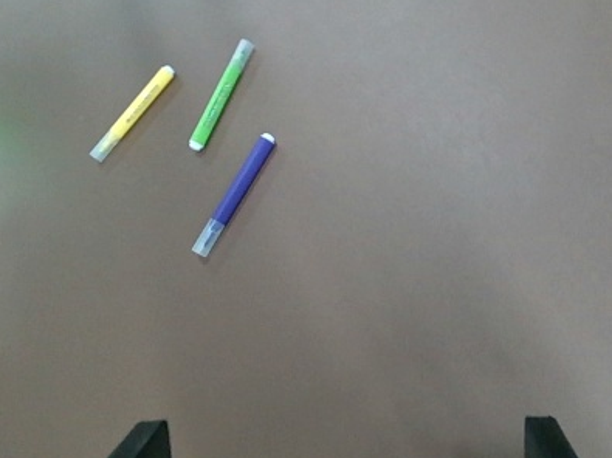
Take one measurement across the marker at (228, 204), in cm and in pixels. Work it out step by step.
Actual size ≈ 13.3 cm
Opposite edges: (198, 255), (271, 134)
Size in the image = √((271 - 198)² + (255 - 134)²) = 141 px
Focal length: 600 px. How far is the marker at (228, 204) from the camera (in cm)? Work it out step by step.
Distance from the camera = focal length · actual size / size in the image = 600 · 13.3 / 141 = 56.6 cm
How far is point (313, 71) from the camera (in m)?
0.605
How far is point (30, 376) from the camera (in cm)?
58.3
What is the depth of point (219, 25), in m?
0.688
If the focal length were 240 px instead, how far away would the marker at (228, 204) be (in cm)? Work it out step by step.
Distance from the camera = focal length · actual size / size in the image = 240 · 13.3 / 141 = 22.6 cm
